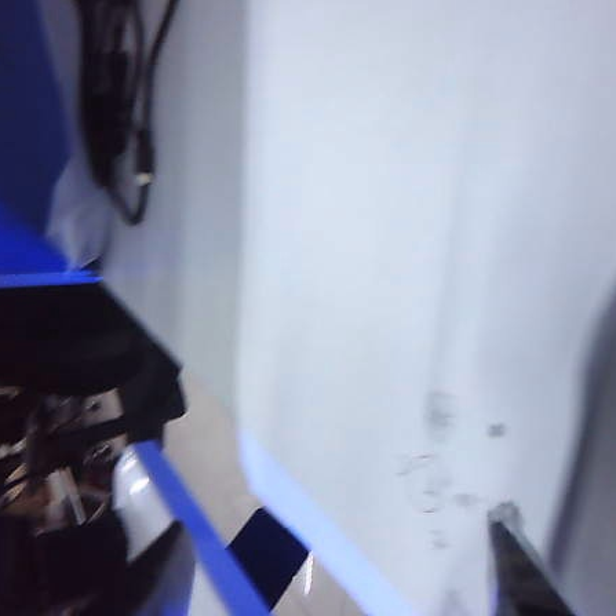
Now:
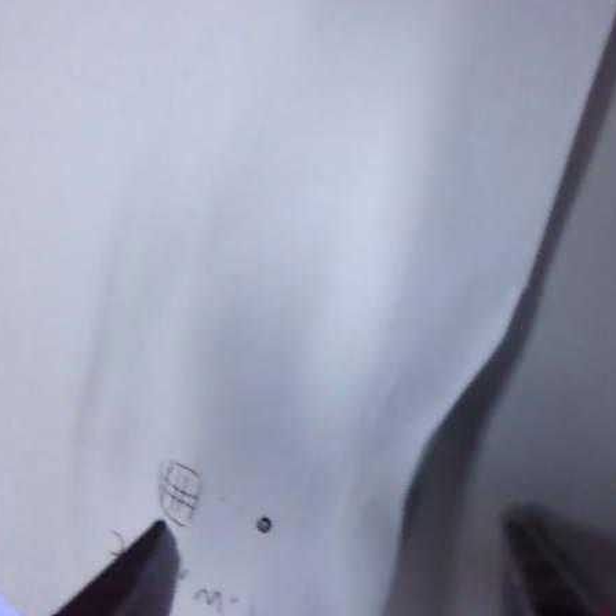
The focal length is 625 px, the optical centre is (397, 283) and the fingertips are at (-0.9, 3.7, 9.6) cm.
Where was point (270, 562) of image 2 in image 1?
[504, 460]
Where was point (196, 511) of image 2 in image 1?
[454, 429]
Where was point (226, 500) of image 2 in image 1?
[472, 416]
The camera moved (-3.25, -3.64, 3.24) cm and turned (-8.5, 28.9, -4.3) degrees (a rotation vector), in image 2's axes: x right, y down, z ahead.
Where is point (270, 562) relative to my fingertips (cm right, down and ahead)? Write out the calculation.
Match in image 1: (504, 460)
Lens distortion: small
Corrected for the turn = (504, 460) rotated by (8.5, -28.9, 4.3) degrees = (170, 363)
Parallax in y = 363 - 562 = -199 px
Pixels from centre = 363 - 283 = 80 px
Depth = (focal length * move down - pixels from centre * move ahead) / parallax = (625 * (-3.64) - 80 * 3.24) / (-199) = (-2275 - 259.2) / (-199) = -2534.2 / (-199) = 12.7 cm
Right of the camera = (x - centre x) * depth / focal length = (270 - 397) * 12.7 / 625 = -2.6 cm
Down from the camera = (y - centre y) * depth / focal length = (562 - 283) * 12.7 / 625 = 5.7 cm
Offset = (right, down, depth) - fingertips = (-2.6, 5.7, 12.7) - (-0.9, 3.7, 9.6) = (-1.7, 2.0, 3.1) cm
Would the fingertips close on that exact spot? no
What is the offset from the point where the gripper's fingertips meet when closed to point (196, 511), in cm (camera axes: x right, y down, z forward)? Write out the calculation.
Match in image 1: (454, 429)
Lens distortion: small
Corrected for the turn = (454, 429) rotated by (8.5, -28.9, 4.3) degrees = (116, 332)
Parallax in y = 332 - 511 = -179 px
Pixels from centre = 332 - 283 = 49 px
Depth = (focal length * move down - pixels from centre * move ahead) / parallax = (625 * (-3.64) - 49 * 3.24) / (-179) = (-2275 - 158.76) / (-179) = -2433.76 / (-179) = 13.6 cm
Right of the camera = (x - centre x) * depth / focal length = (196 - 397) * 13.6 / 625 = -4.4 cm
Down from the camera = (y - centre y) * depth / focal length = (511 - 283) * 13.6 / 625 = 5.0 cm
Offset = (right, down, depth) - fingertips = (-4.4, 5.0, 13.6) - (-0.9, 3.7, 9.6) = (-3.5, 1.3, 4.0) cm
Would the fingertips close on that exact spot? no
